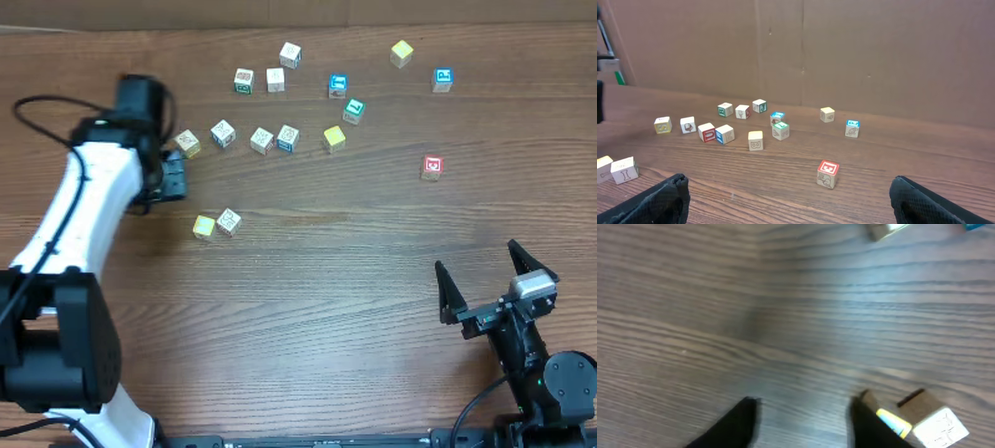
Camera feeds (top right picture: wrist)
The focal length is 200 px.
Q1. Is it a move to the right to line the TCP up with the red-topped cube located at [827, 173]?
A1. yes

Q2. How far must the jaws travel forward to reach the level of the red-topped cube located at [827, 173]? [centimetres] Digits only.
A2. 18.3

